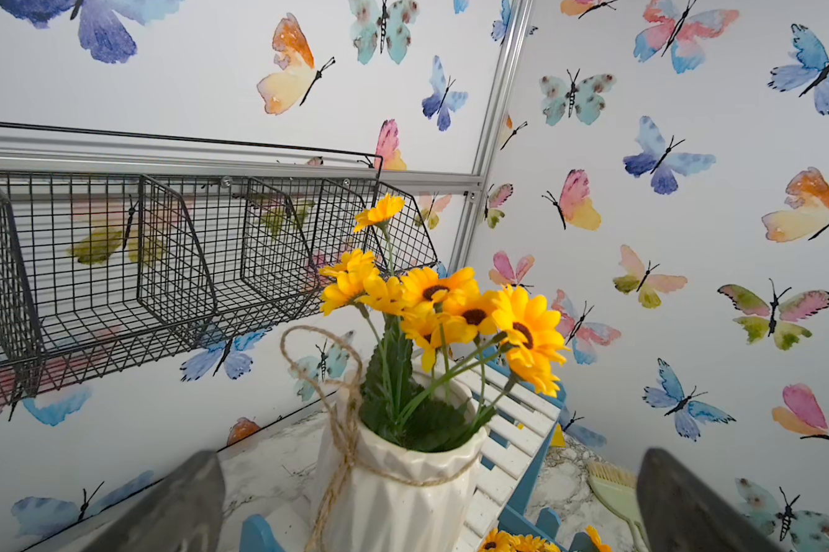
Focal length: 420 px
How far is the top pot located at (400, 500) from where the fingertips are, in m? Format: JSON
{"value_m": 0.134}
